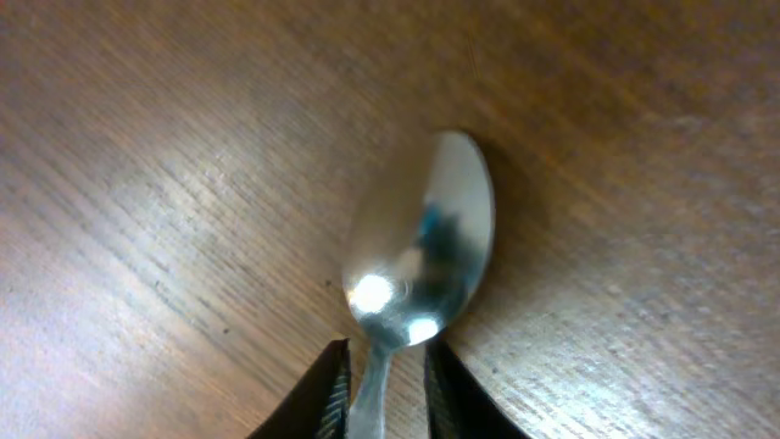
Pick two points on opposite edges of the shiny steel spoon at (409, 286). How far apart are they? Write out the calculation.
True size ≈ 2.8 cm
Edges: (343, 269), (467, 301)
Size in pixels = √((467 - 343)² + (301 - 269)²) = 128 px
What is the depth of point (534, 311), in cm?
8.4
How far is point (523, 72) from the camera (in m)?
0.068
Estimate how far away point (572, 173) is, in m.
0.072
